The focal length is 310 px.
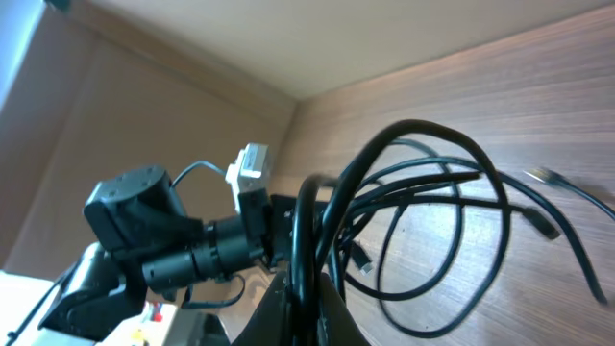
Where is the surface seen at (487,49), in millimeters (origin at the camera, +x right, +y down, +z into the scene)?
(293, -197, 494)

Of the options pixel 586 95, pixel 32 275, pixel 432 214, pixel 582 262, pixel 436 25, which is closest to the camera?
pixel 582 262

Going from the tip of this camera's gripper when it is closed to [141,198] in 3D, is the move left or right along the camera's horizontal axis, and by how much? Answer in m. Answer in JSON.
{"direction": "left", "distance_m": 0.135}

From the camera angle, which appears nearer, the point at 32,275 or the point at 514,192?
the point at 514,192

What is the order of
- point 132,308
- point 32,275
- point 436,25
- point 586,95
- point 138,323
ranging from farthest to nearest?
point 138,323 > point 32,275 > point 436,25 > point 586,95 > point 132,308

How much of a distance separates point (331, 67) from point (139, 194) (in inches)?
25.16

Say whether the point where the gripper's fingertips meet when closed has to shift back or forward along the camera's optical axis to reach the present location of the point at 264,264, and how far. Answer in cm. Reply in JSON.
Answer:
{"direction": "forward", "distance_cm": 20.1}

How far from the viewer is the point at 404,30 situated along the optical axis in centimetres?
55.1

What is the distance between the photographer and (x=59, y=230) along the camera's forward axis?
2.685 ft

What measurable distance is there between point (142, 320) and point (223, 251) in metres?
2.11

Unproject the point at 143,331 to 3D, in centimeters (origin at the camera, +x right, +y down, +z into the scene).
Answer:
(-102.3, 101.1, 196.7)

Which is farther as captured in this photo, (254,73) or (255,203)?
(254,73)

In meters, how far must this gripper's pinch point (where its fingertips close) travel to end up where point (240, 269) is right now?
0.23

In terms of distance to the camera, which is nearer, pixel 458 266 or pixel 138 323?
pixel 458 266

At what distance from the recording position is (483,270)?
0.38 metres

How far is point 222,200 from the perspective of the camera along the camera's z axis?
1010mm

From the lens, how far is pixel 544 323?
1.032 feet

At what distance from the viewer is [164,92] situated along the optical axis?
915 mm

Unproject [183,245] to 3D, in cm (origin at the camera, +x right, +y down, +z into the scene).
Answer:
(-11.5, 6.9, 29.5)

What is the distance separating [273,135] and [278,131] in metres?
0.02

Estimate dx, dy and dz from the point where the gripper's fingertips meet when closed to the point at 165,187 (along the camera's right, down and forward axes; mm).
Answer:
(-122, -21, 180)

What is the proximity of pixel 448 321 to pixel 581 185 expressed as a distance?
0.22 meters

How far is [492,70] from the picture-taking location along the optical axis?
0.47 meters

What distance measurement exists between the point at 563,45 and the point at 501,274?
0.993 ft

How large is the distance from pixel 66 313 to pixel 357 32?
1.992 ft

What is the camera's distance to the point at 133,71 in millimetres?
872

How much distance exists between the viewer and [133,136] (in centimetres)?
88.3
